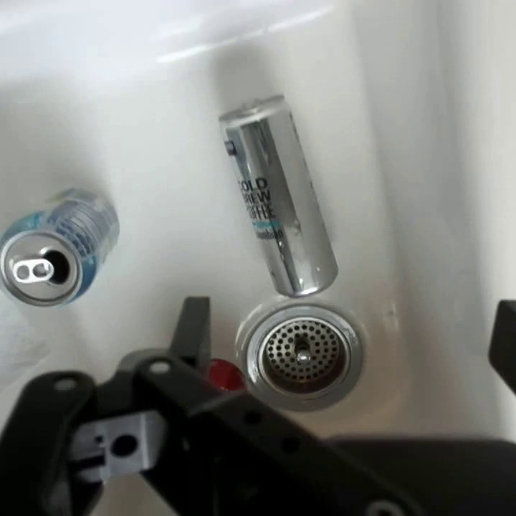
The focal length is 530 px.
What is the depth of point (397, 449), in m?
0.093
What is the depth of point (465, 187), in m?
0.280
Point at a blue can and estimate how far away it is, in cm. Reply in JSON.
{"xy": [57, 246], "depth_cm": 34.4}
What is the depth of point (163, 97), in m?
0.410
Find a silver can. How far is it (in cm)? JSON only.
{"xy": [282, 201], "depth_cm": 40.6}
